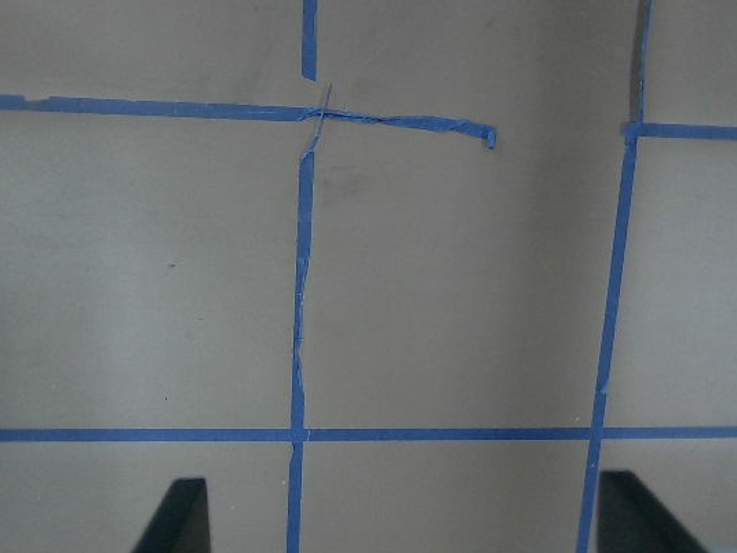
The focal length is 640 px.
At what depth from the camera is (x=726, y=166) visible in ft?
1.588

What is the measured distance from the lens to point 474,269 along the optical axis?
0.479 m

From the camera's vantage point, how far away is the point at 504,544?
1.748ft

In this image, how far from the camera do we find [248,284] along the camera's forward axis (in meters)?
0.462

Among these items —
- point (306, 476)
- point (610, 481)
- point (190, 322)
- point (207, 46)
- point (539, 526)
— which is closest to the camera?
point (610, 481)

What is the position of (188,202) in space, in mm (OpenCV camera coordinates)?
(-127, -52, 444)

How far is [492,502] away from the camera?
0.523 metres

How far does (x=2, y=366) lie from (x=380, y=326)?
0.276 meters

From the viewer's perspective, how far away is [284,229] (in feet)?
1.497

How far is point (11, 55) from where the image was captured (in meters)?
0.411

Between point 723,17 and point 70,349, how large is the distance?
1.729 ft

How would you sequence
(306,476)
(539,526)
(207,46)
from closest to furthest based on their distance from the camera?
1. (207,46)
2. (306,476)
3. (539,526)

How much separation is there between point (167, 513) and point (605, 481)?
94mm

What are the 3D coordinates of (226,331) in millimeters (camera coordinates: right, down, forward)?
(-104, 40, 468)

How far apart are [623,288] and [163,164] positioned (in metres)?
0.353

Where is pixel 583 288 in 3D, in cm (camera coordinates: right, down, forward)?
(16.3, 0.9, 49.2)

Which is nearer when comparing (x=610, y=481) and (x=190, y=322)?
(x=610, y=481)

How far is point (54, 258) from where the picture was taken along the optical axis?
442 millimetres

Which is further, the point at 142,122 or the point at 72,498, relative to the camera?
the point at 72,498

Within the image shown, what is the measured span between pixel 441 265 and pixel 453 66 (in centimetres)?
14.2

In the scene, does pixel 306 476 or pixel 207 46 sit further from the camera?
pixel 306 476

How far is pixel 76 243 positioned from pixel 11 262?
4.7 centimetres

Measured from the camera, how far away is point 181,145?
436 millimetres
